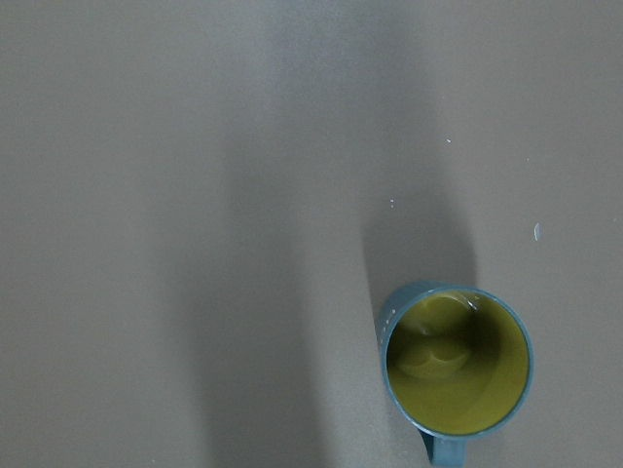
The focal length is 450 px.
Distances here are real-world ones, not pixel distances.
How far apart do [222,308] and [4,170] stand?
0.22 meters

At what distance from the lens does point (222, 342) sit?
0.36m

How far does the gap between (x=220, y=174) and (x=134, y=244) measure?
0.09 m

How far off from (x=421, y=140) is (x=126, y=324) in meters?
0.28

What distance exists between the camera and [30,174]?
37.3 cm

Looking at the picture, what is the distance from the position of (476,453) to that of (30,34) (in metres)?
0.49

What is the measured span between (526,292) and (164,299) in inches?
11.12

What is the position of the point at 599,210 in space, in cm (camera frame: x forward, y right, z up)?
(33.9, 21.6, 1.7)

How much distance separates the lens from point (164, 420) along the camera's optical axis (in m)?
0.36

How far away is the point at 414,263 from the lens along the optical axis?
0.35 m

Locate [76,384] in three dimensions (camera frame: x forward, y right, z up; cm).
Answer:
(36.5, -19.2, -12.3)

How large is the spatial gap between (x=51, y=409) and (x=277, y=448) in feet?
0.62

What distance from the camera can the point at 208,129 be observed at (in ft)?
1.19

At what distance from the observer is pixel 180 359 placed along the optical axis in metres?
0.36

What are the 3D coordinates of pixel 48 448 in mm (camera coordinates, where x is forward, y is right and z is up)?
(365, -216, -175)

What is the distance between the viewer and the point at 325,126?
0.36 m

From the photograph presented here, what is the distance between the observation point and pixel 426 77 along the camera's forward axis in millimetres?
351

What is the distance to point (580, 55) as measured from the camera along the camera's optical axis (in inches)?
13.50

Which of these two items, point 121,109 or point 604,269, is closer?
point 604,269

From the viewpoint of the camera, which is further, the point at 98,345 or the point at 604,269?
the point at 98,345

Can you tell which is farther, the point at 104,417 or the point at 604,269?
the point at 104,417
